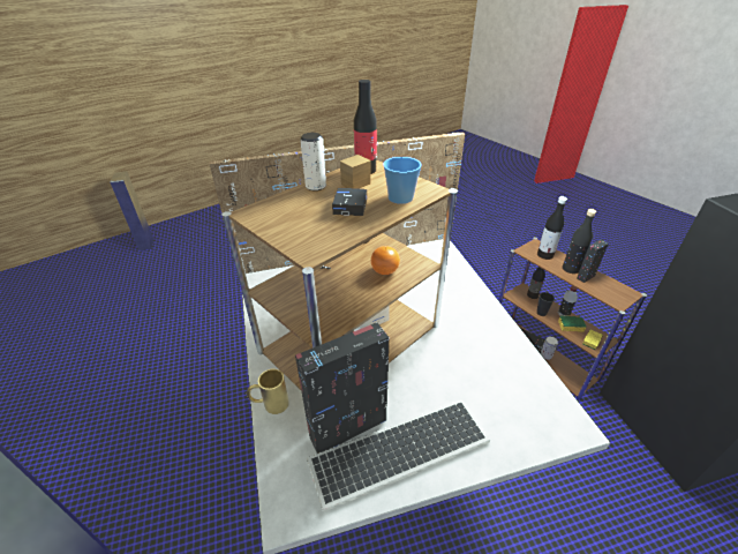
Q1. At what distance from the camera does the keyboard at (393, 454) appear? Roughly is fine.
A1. I'd say 1010mm.

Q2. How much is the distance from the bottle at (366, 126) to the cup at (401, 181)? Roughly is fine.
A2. Straight line: 202mm.

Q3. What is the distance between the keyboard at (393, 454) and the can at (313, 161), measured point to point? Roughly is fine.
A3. roughly 732mm

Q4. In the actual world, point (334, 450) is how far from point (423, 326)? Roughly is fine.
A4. 499mm

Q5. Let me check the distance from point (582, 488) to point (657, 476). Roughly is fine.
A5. Estimated: 337mm.

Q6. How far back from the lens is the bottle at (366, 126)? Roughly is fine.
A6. I'd say 1060mm.

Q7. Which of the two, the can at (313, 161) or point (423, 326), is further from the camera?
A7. My answer is point (423, 326).

